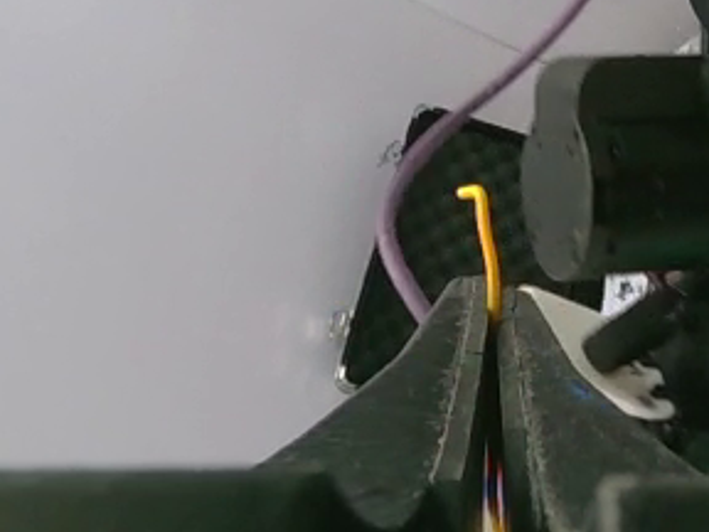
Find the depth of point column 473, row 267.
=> Approx. 36.9 in.
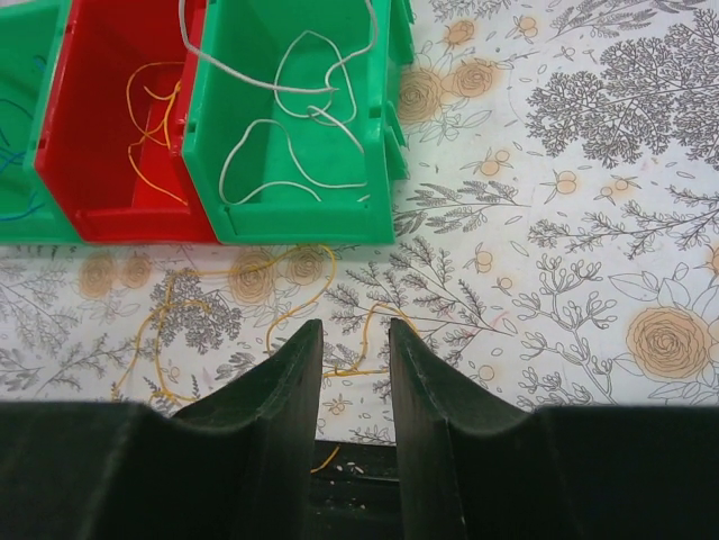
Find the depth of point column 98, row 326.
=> Approx. 13.7 in.
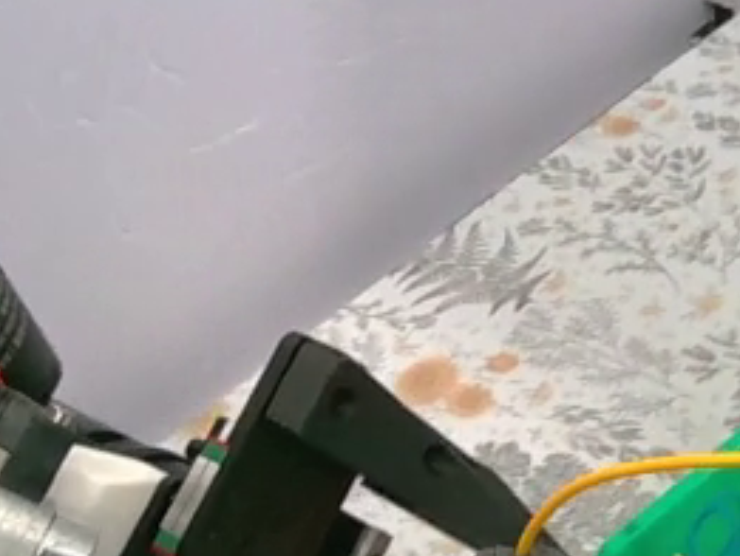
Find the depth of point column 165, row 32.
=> Approx. 30.3 in.
